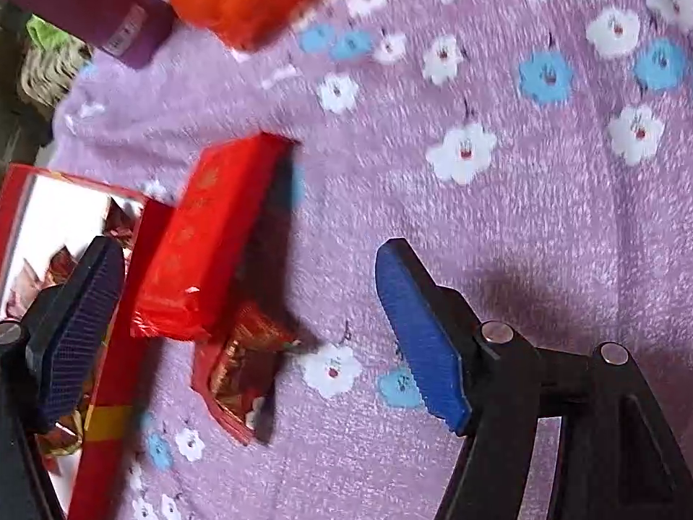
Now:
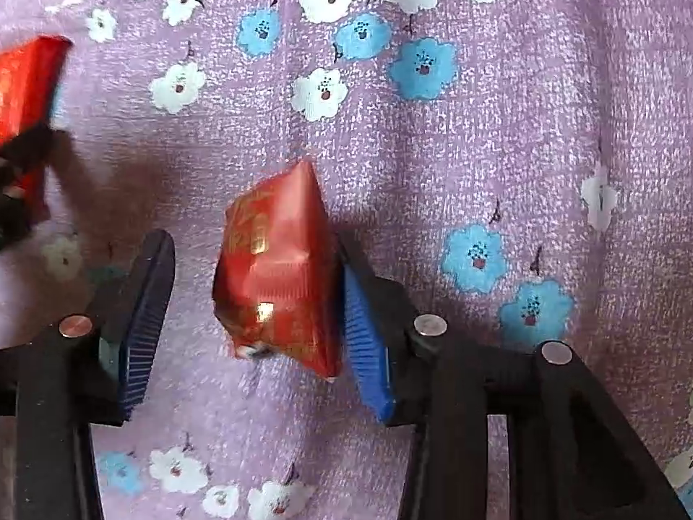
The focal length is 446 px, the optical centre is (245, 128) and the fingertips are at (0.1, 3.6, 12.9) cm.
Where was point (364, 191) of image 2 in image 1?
out of view
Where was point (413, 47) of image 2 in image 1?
out of view
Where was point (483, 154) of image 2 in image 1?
out of view
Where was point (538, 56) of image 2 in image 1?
out of view
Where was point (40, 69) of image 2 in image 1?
[267, 156]
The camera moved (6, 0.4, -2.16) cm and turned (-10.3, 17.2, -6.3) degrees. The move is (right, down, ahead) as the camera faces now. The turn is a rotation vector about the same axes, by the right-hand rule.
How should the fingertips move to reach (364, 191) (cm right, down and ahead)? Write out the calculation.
In image 1: out of view, so can't triangulate
Depth by eye: about 13.5 cm
Right of the camera = (x - centre x) * depth / focal length = (364 - 245) * 13.5 / 446 = 3.6 cm
Down from the camera = (y - centre y) * depth / focal length = (191 - 128) * 13.5 / 446 = 1.9 cm
Offset = (right, down, depth) - fingertips = (3.6, 1.9, 13.5) - (0.1, 3.6, 12.9) = (3.5, -1.7, 0.6) cm
Between the fingers? maybe
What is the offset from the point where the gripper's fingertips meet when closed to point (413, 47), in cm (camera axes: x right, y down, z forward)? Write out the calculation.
In image 1: out of view, so can't triangulate
Depth by eye: about 14.3 cm
Right of the camera: about 5.7 cm
Down from the camera: about -2.8 cm
Offset = (right, down, depth) - fingertips = (5.7, -2.8, 14.3) - (0.1, 3.6, 12.9) = (5.6, -6.4, 1.4) cm
Between the fingers? no
